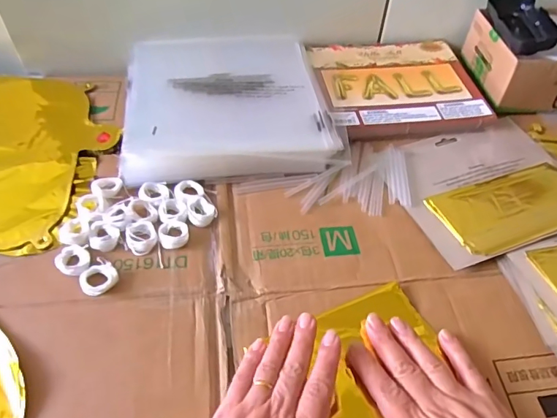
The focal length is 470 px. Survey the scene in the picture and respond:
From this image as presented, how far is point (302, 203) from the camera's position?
0.462m

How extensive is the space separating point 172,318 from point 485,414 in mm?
240

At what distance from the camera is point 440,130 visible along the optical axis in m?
0.531

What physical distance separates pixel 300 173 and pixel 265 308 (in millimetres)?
159

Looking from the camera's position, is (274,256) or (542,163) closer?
(274,256)

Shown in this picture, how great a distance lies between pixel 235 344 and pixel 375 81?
1.198ft

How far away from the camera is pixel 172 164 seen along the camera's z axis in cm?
45.4

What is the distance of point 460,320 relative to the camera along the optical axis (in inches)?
15.33

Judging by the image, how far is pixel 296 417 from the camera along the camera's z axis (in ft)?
1.020

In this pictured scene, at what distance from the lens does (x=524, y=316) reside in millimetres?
388

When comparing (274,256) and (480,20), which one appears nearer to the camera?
(274,256)

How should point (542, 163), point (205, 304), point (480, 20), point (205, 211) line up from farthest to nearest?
point (480, 20), point (542, 163), point (205, 211), point (205, 304)

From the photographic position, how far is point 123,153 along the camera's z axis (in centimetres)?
45.5

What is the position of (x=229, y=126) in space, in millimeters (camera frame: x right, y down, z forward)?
(-52, -87, 488)

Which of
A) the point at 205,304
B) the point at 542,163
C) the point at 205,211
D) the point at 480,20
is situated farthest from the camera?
the point at 480,20

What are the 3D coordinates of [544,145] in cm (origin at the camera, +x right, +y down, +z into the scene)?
(30.5, -7.2, 53.4)

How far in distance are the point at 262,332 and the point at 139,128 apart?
0.824 feet

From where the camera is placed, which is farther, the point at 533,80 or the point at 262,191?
the point at 533,80

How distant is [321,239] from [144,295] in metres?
0.166

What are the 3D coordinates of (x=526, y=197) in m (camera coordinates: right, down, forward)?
(0.244, -0.011, 0.459)

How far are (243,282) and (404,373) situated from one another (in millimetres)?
149

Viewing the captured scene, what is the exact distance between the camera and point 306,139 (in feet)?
1.585

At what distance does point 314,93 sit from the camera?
1.768ft
